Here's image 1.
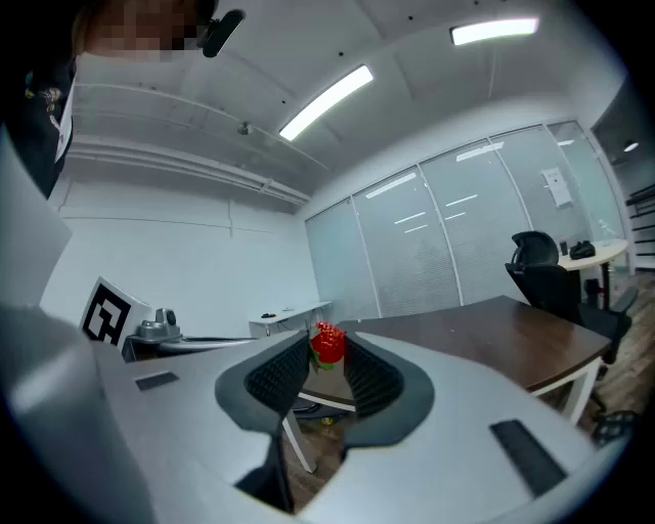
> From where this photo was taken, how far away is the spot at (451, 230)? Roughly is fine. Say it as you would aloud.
One hundred fifty centimetres.
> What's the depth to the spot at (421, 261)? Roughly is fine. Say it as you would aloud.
One hundred seventy-three centimetres.
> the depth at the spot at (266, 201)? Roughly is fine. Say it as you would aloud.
Two hundred seventy centimetres.
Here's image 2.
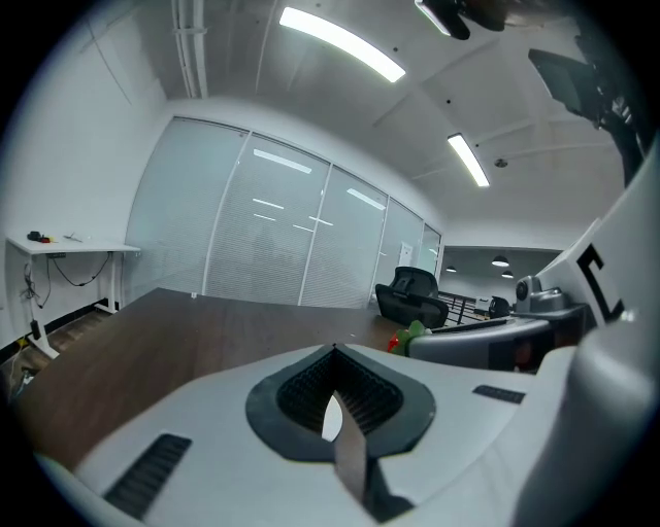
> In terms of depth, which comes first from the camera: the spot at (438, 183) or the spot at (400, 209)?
The spot at (400, 209).
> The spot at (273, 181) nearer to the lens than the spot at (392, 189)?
Yes.
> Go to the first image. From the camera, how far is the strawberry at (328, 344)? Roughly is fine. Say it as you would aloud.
Ten centimetres.
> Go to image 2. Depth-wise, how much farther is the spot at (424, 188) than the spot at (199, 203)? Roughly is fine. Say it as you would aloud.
One hundred fifty-eight centimetres.
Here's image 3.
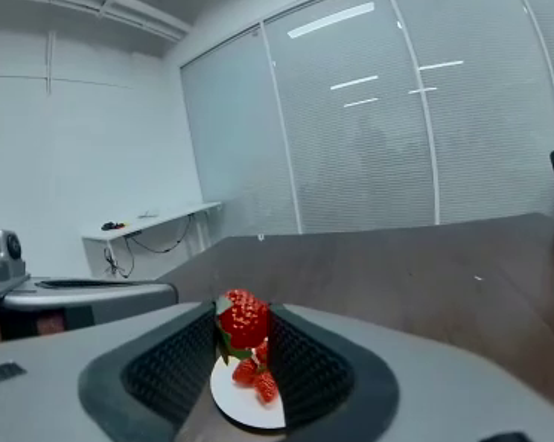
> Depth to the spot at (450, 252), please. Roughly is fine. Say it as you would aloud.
Forty-nine centimetres.
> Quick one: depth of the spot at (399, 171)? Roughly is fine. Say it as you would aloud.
One hundred fifty centimetres.
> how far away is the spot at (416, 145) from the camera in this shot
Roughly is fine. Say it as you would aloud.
One hundred forty centimetres.
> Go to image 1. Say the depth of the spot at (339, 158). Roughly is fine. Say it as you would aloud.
Two hundred forty-nine centimetres.
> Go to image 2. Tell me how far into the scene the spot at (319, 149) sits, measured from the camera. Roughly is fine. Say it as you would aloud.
One hundred seventy-eight centimetres.
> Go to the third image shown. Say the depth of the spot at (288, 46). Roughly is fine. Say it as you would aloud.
One hundred fifty-two centimetres.
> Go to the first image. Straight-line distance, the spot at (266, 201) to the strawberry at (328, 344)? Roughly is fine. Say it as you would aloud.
Three hundred six centimetres.
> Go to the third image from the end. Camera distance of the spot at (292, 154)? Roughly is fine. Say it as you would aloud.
Two hundred fifty-two centimetres.
